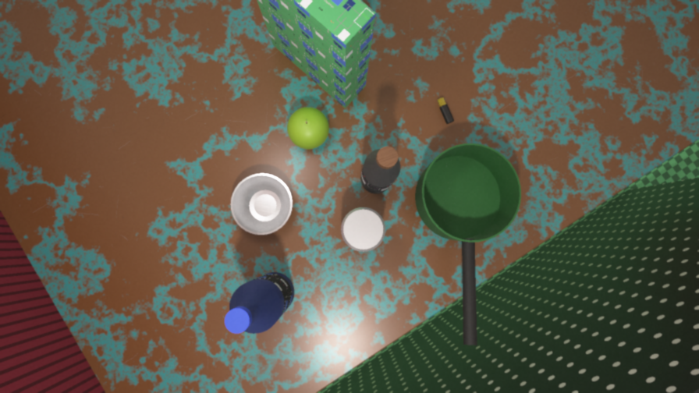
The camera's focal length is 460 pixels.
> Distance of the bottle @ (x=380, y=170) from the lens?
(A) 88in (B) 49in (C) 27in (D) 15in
C
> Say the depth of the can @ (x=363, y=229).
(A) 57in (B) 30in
B
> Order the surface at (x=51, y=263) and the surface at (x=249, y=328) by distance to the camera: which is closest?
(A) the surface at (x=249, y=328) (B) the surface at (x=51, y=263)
A
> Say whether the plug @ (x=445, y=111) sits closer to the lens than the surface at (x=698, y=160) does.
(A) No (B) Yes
B
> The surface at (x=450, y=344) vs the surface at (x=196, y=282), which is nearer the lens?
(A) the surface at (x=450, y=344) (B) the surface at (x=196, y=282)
B
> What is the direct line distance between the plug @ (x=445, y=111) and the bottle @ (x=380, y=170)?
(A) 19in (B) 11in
B
